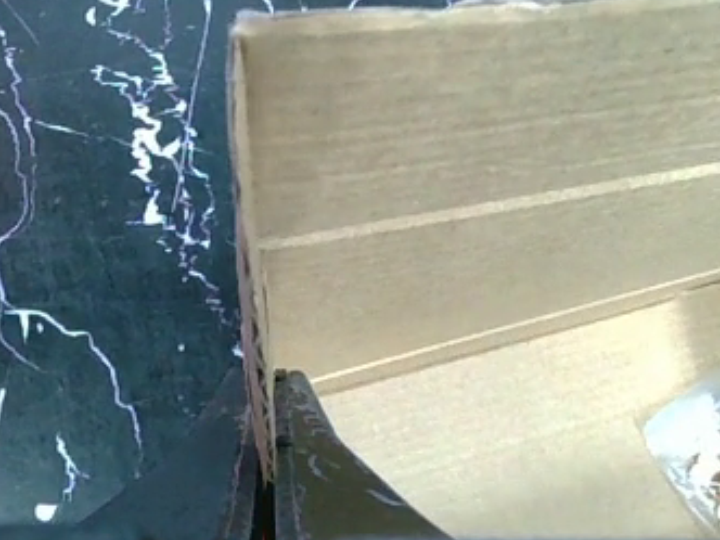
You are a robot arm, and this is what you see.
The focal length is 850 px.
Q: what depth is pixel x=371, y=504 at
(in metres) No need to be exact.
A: Approximately 0.09 m
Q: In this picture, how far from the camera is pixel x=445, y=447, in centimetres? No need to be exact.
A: Approximately 26 cm
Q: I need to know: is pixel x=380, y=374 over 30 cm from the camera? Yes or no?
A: No
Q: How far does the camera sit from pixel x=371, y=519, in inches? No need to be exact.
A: Approximately 3 in
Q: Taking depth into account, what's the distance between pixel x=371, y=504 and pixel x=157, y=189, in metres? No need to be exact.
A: Approximately 0.20 m
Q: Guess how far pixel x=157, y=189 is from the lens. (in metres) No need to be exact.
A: Approximately 0.27 m
